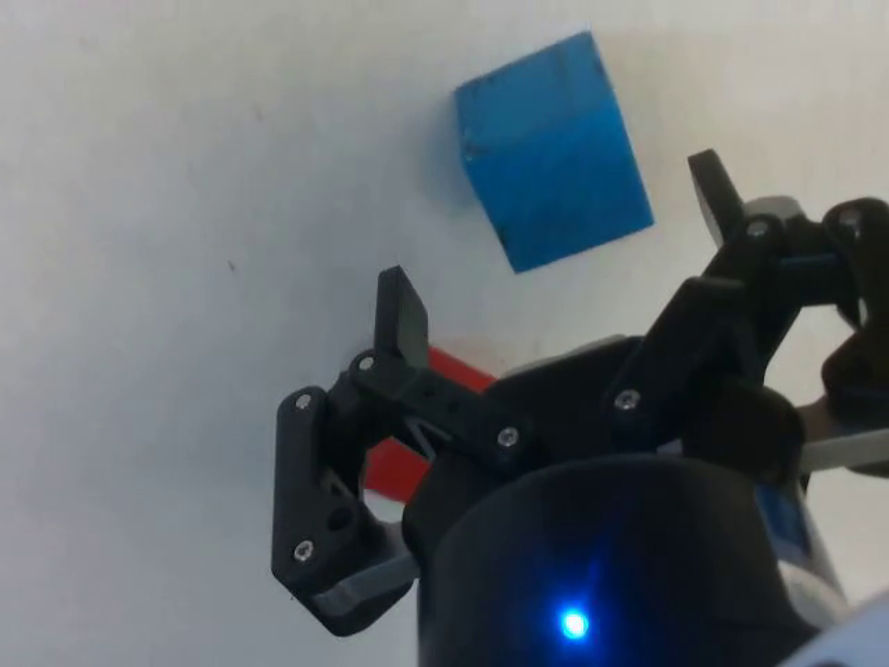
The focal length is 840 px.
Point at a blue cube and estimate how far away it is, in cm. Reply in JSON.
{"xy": [545, 145], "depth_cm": 25.3}
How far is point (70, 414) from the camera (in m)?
0.396
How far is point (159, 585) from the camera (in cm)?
49.9
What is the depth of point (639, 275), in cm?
35.4
